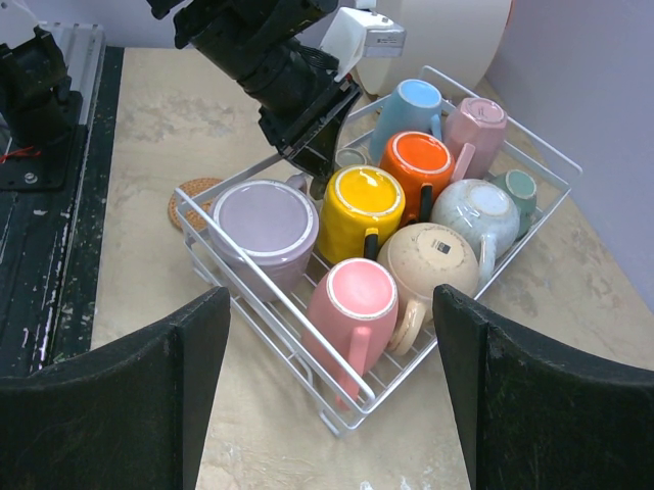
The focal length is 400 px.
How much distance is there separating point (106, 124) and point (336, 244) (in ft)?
1.366

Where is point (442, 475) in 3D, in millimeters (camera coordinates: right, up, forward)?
(107, -221, 389)

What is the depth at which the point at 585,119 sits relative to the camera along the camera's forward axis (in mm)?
634

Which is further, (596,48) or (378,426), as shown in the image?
(596,48)

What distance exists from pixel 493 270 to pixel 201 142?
17.54 inches

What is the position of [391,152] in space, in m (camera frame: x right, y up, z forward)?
(0.066, 0.111, 0.455)

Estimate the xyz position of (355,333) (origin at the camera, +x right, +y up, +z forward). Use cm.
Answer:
(1.6, -6.4, 30.8)

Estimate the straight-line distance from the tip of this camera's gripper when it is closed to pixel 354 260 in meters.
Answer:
0.187

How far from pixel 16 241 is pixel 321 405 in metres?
0.390

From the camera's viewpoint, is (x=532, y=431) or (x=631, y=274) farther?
(x=631, y=274)

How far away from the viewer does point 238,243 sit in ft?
1.155

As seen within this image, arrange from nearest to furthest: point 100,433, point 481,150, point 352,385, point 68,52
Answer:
point 100,433, point 352,385, point 481,150, point 68,52

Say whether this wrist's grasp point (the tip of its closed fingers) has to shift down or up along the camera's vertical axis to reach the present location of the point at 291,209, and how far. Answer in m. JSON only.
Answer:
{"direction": "up", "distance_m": 0.055}

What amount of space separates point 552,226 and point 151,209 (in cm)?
58.3

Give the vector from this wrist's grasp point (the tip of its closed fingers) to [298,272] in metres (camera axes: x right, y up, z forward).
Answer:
(-0.032, -0.005, 0.238)

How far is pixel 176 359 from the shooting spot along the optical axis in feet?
0.324

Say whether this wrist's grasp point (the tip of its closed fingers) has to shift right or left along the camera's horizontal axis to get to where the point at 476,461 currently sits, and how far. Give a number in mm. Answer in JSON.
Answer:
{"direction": "right", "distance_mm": 39}

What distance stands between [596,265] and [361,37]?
0.480 metres

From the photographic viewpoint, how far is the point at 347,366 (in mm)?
291

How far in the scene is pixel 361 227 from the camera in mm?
401

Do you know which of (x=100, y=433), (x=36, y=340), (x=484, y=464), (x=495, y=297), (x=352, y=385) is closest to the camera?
(x=100, y=433)

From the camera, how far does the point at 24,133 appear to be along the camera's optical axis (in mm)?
502

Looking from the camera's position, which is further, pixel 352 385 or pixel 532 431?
pixel 352 385

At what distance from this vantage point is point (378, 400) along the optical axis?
31.5cm

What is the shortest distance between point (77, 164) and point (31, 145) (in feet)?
0.195

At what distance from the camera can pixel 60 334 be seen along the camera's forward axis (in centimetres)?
40.8

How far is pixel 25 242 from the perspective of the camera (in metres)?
0.454
